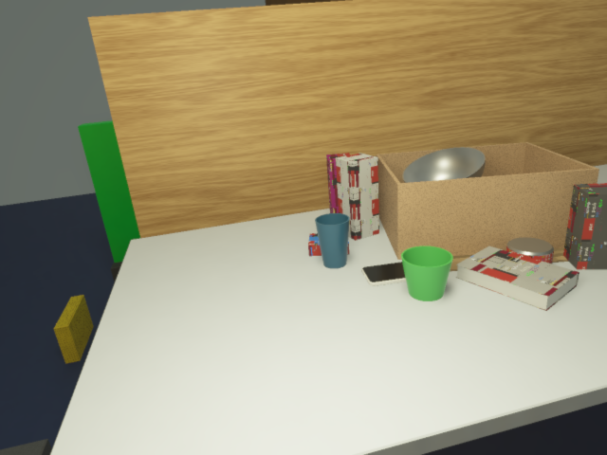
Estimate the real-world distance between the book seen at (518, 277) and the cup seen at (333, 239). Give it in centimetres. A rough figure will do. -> 35cm.
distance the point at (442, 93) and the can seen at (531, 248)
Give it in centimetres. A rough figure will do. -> 80cm.
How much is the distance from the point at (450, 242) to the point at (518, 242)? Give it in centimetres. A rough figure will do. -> 13cm.
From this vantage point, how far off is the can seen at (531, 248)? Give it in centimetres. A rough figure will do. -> 85cm.
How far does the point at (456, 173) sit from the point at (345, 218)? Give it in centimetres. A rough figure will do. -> 34cm.
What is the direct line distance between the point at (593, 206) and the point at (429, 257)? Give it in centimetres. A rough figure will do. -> 31cm.
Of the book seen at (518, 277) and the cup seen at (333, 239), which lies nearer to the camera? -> The book.
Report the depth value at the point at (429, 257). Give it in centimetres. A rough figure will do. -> 81cm.
